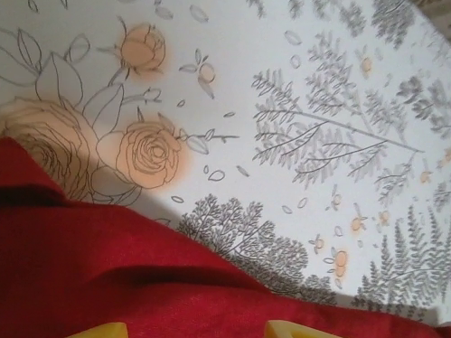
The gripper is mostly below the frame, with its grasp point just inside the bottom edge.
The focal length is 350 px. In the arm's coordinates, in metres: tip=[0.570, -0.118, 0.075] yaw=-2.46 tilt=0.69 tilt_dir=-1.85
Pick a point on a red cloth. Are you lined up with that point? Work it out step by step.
Red cloth: pixel (11, 268)
Where the gripper would land, going straight down: (136, 298)
Error right in the picture ≈ -0.040 m
Error up in the picture ≈ 0.016 m
Picture right, in the arm's axes = (cos(yaw), sin(yaw)) = (cos(-2.46), sin(-2.46)) = (-0.777, -0.630)
Picture up, in the arm's axes = (-sin(yaw), cos(yaw)) = (0.630, -0.777)
Move = error right · picture right + error up · picture up = -0.040 · (-0.777, -0.630) + 0.016 · (0.630, -0.777) = (0.041, 0.013) m
Goal = tip + move = (0.570, -0.118) + (0.041, 0.013) = (0.611, -0.105) m
Length of the move = √(0.041² + 0.013²) = 0.043 m
Lined up (within 0.02 m)? 0.043 ≥ 0.02, so no
